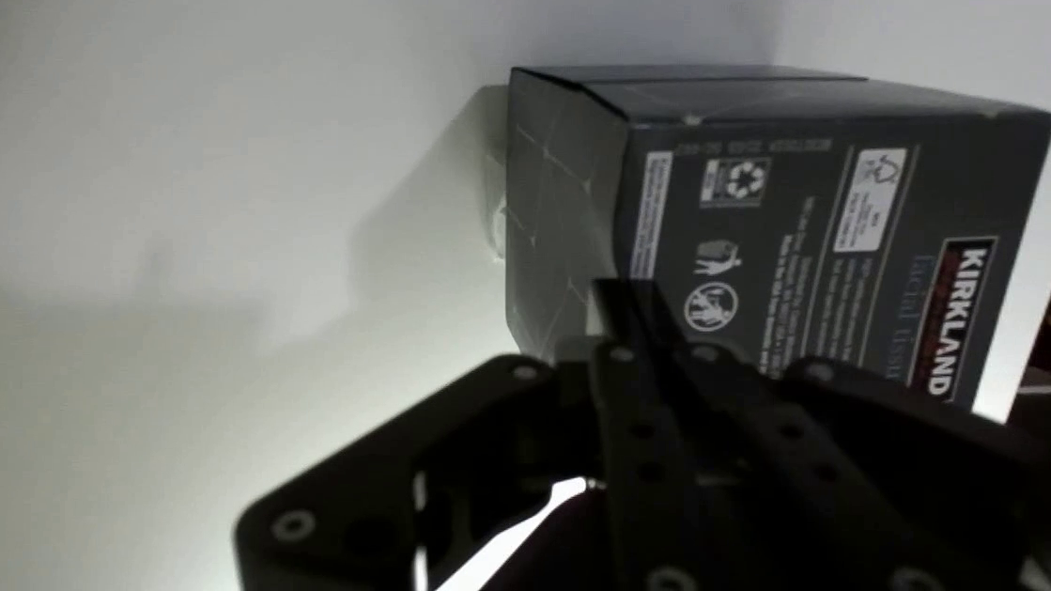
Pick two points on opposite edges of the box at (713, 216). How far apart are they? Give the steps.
True size ≈ 16.7 cm
Edge pixels: (506, 190), (1015, 255)
Size in pixels = √((1015 − 506)² + (255 − 190)²) = 513 px
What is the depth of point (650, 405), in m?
0.105
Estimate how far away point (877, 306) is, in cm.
18.4
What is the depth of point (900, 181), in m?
0.171
